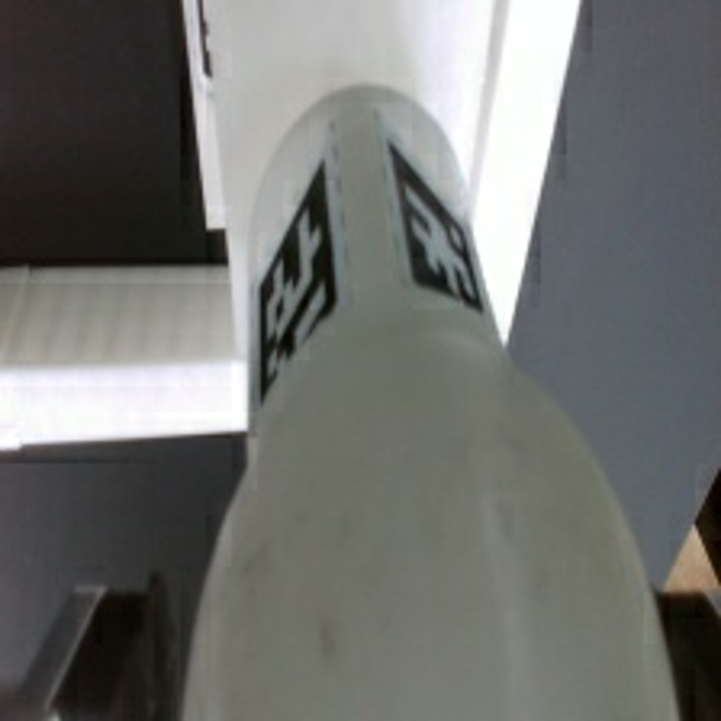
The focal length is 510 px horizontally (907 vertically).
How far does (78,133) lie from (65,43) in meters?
0.017

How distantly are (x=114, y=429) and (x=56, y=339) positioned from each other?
0.080ft

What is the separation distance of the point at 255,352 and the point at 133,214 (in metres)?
0.114

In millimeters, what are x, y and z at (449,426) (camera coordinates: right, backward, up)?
(9, -57, -5)

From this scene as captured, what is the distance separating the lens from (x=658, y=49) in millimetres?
181

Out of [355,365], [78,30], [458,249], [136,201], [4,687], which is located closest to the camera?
[355,365]

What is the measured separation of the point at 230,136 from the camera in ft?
0.339

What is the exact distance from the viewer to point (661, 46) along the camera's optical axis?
0.181 metres

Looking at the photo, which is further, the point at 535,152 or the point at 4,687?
the point at 4,687

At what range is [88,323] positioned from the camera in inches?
6.81

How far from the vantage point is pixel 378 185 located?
0.278 ft

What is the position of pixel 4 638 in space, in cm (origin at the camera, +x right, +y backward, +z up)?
(-18.9, -26.6, -8.4)

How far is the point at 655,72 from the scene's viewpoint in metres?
0.185

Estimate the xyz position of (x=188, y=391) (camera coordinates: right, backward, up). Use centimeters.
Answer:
(-6.1, -17.4, -0.7)

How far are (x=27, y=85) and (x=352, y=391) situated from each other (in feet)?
0.488

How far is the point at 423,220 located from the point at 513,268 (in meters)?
0.096

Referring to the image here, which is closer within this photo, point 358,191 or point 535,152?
point 358,191

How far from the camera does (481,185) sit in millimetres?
158

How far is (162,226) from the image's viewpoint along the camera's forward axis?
183 millimetres

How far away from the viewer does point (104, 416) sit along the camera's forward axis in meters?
0.173

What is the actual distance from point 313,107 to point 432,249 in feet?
0.104

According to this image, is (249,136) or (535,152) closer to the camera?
(249,136)

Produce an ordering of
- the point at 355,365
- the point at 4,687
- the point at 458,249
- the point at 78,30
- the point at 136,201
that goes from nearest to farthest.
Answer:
the point at 355,365, the point at 458,249, the point at 78,30, the point at 136,201, the point at 4,687
